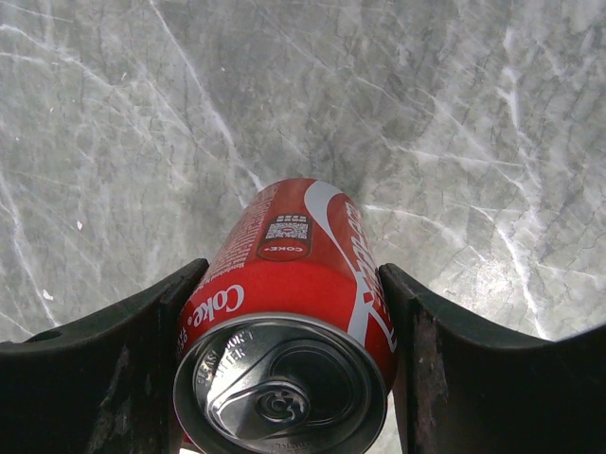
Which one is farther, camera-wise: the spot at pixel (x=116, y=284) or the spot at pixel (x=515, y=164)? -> the spot at pixel (x=116, y=284)
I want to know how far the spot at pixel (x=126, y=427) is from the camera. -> 3.1 in
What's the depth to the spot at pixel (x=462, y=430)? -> 2.7 in
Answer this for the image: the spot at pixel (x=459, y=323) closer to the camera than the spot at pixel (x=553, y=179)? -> yes
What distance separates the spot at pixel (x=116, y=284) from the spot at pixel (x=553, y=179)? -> 10.7 in
